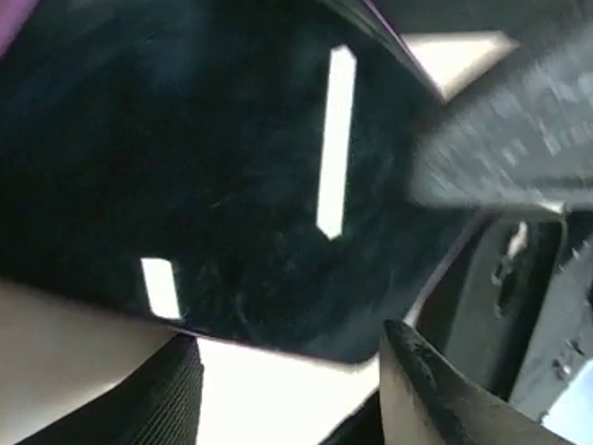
1. distance from camera to the spot at pixel 386,403? In cm, please.
12.5
2. What is the distance between the camera and the spot at pixel 566,320? In cm, please.
34.7
3. depth check: the spot at pixel 235,400 vs the spot at pixel 15,361, which is farther
spot at pixel 235,400
4. depth check: the spot at pixel 209,101 vs the spot at pixel 372,155, which is farther
spot at pixel 372,155
5. What's the camera's distance to the spot at pixel 540,158? In cm, please.
10.1
6. Report the point-to-point distance between the spot at pixel 15,361 and the spot at pixel 386,403. In cm, please.
6.5
